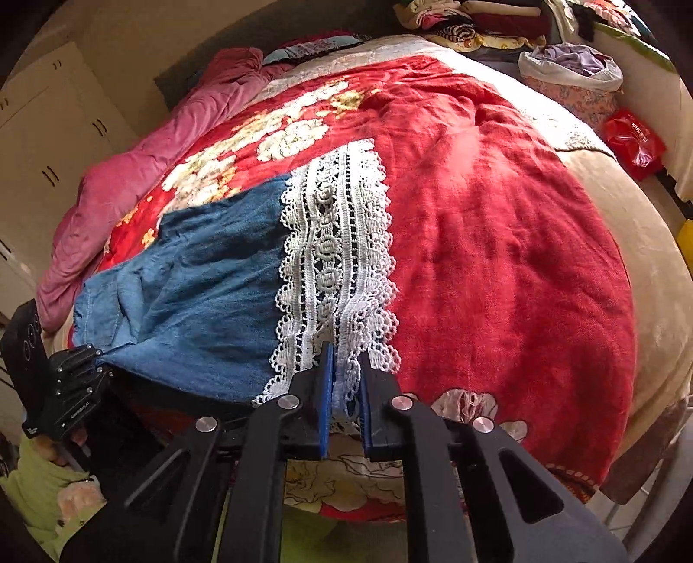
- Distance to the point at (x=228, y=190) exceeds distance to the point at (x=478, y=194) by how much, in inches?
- Along the optical axis, the point at (x=228, y=190) is offset behind the point at (x=478, y=194) by 5.5 inches.
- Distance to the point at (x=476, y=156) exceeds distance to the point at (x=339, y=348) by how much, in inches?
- Along the optical axis, the point at (x=476, y=156) is offset behind the point at (x=339, y=348) by 2.3 inches.
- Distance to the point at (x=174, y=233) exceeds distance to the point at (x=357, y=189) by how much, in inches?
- Along the optical axis, the point at (x=174, y=233) is offset behind the point at (x=357, y=189) by 4.7 inches.
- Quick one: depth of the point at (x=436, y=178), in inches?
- Relative to the camera, the point at (x=436, y=178) sits at a depth of 7.1 inches.
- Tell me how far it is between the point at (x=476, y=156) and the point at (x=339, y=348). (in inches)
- The distance separating the point at (x=476, y=156) and the point at (x=339, y=348) is roughly 7.4 inches.
